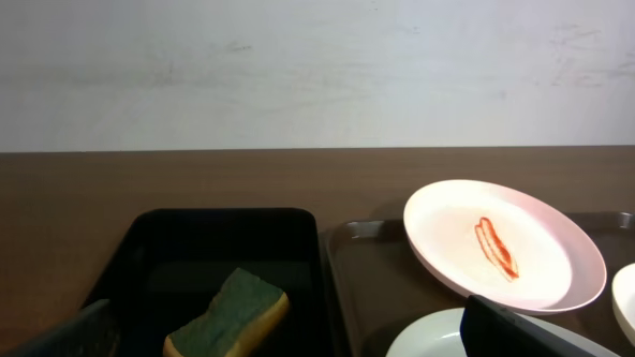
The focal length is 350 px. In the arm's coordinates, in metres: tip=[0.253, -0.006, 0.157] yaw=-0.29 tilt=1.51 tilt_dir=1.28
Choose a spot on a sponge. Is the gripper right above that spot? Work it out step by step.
Sponge: pixel (227, 327)
Spot straight below the gripper: below the picture
Error right in the picture ≈ -0.046 m
Error up in the picture ≈ 0.111 m
Picture right, in the arm's axes = (cos(yaw), sin(yaw)) = (cos(-0.29), sin(-0.29)) = (0.958, -0.286)
Picture up, in the arm's axes = (-sin(yaw), cos(yaw)) = (0.286, 0.958)
Move = error right × picture right + error up × picture up = -0.046 × (0.958, -0.286) + 0.111 × (0.286, 0.958) = (-0.012, 0.119) m
Goal = tip + move = (0.253, -0.006) + (-0.012, 0.119) = (0.241, 0.113) m
Distance to move = √((-0.012)² + 0.119²) = 0.120 m
Lined up (within 0.02 m)? 0.120 ≥ 0.02, so no
